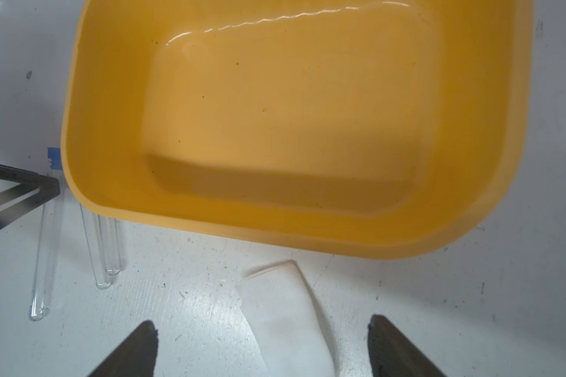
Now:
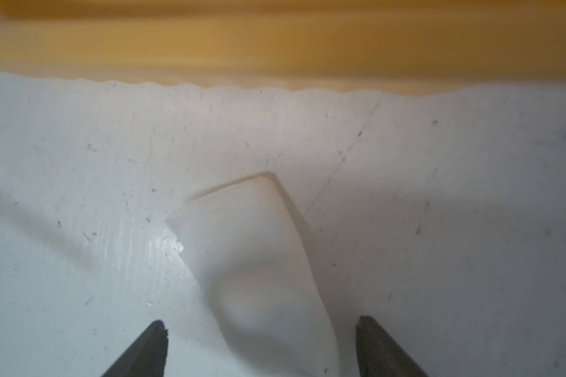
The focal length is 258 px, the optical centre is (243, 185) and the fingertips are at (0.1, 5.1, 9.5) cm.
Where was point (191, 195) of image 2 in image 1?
[248, 271]
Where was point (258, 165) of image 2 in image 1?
[287, 255]
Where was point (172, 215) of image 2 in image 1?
[236, 283]
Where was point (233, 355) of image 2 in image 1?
[270, 376]
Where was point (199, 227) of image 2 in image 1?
[253, 291]
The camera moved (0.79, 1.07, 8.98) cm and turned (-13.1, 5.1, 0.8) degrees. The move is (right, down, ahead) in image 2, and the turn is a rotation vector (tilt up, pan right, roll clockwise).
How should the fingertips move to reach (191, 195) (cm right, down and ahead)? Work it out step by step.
Match in image 1: (248, 271)
Lens distortion: small
Without the rotation = (248, 271) rotated by (13.1, -5.1, -0.8) degrees = (226, 209)
Shift in x = 226 − 191 = 35 px
Pixels from centre = 226 − 243 = -17 px
Depth = (focal length × move right − pixels from centre × move ahead) / shift = (258 × 0.79 − (-17) × 8.98) / 35 = (203.82 − (-152.66)) / 35 = 356.48 / 35 = 10.2 cm
Right of the camera = (x − centre x) × depth / focal length = (191 − 243) × 10.2 / 258 = -2.1 cm
Down from the camera = (y − centre y) × depth / focal length = (195 − 185) × 10.2 / 258 = 0.4 cm
Offset = (right, down, depth) − fingertips = (-2.1, 0.4, 10.2) − (0.1, 5.1, 9.5) = (-2.2, -4.7, 0.7) cm
If I closed now, would that point be between the fingertips? no
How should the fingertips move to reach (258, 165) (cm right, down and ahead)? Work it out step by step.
Match in image 1: (287, 255)
Lens distortion: small, but non-square pixels can throw off triangulation
Estimated depth ≈ 9.9 cm
Right of the camera = (x − centre x) × depth / focal length = (258 − 243) × 9.9 / 258 = 0.6 cm
Down from the camera = (y − centre y) × depth / focal length = (165 − 185) × 9.9 / 258 = -0.8 cm
Offset = (right, down, depth) − fingertips = (0.6, -0.8, 9.9) − (0.1, 5.1, 9.5) = (0.5, -5.9, 0.4) cm
If I closed now, would that point be between the fingertips? no
